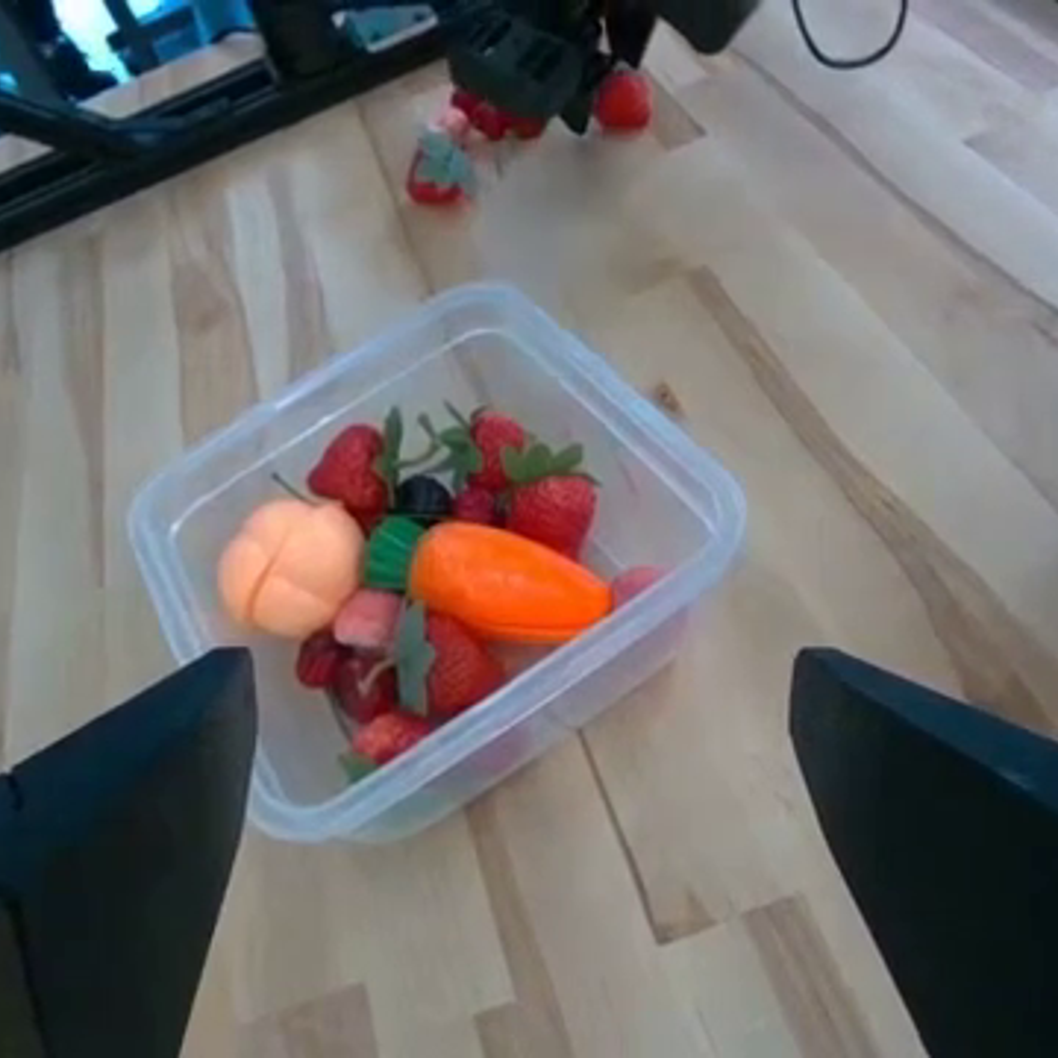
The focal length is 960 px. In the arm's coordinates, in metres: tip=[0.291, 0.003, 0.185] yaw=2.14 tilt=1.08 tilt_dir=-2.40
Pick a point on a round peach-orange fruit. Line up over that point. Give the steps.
Round peach-orange fruit: at (286, 559)
Going straight down, the gripper lands at: (728, 1046)
Offset right in the picture: about -0.124 m
Offset up in the picture: about 0.154 m
Picture right, in the arm's axes = (cos(yaw), sin(yaw)) = (cos(2.14), sin(2.14)) = (-0.539, 0.842)
Picture up, in the arm's axes = (-sin(yaw), cos(yaw)) = (-0.842, -0.539)
Move = offset right * picture right + offset up * picture up = -0.124 * (-0.539, 0.842) + 0.154 * (-0.842, -0.539) = (-0.063, -0.187) m
Target = tip + move = (0.291, 0.003) + (-0.063, -0.187) = (0.228, -0.184) m
Length of the move = sqrt((-0.063)^2 + (-0.187)^2) = 0.197 m
Already lined up (within 0.02 m)? 0.197 >= 0.02, so no
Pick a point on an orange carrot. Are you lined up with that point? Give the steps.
Orange carrot: at (509, 583)
Going straight down, the gripper lands at: (728, 1046)
Offset right in the picture: about -0.046 m
Offset up in the picture: about 0.135 m
Picture right, in the arm's axes = (cos(yaw), sin(yaw)) = (cos(2.14), sin(2.14)) = (-0.539, 0.842)
Picture up, in the arm's axes = (-sin(yaw), cos(yaw)) = (-0.842, -0.539)
Move = offset right * picture right + offset up * picture up = -0.046 * (-0.539, 0.842) + 0.135 * (-0.842, -0.539) = (-0.089, -0.111) m
Target = tip + move = (0.291, 0.003) + (-0.089, -0.111) = (0.202, -0.108) m
Length of the move = sqrt((-0.089)^2 + (-0.111)^2) = 0.142 m
Lined up (within 0.02 m)? 0.142 >= 0.02, so no
